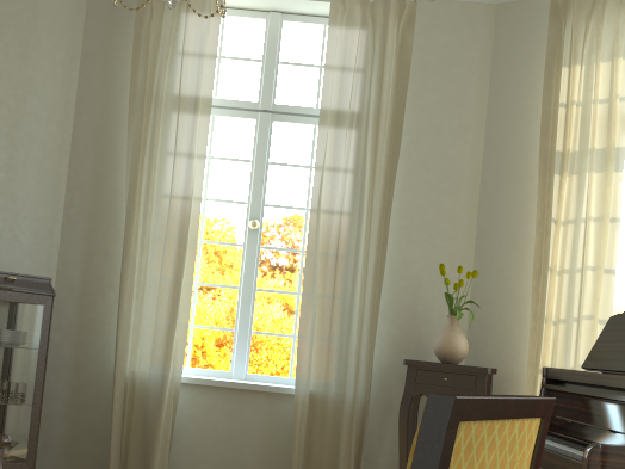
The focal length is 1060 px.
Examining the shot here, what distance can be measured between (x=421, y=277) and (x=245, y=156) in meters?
1.45

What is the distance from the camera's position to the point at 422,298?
22.7ft

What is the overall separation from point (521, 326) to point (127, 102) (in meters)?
2.90

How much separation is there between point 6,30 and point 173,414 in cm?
262

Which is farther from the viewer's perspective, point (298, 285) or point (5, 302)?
point (298, 285)

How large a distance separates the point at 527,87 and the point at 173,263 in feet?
8.21

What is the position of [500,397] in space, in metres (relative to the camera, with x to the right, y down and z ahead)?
(0.33, 0.29, 1.92)

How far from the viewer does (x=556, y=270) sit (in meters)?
6.39

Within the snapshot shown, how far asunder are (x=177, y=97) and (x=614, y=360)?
3.42 m

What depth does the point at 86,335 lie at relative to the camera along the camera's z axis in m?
6.75

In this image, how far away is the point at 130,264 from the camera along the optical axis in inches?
260

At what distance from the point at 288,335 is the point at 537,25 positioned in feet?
8.41

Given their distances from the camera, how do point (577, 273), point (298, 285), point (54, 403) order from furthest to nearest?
point (298, 285), point (54, 403), point (577, 273)

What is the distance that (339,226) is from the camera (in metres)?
6.77

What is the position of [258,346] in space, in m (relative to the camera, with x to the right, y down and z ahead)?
(-0.37, 0.76, 7.13)

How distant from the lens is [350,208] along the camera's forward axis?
267 inches

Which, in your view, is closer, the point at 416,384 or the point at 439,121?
the point at 416,384

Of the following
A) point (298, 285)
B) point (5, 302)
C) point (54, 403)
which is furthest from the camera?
point (298, 285)

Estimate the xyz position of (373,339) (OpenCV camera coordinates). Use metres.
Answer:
(0.38, 0.66, 6.71)

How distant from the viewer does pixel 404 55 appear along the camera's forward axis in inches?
271

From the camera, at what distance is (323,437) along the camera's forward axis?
6.64 meters

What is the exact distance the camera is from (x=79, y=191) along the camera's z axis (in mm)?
6842

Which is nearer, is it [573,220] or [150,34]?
[573,220]
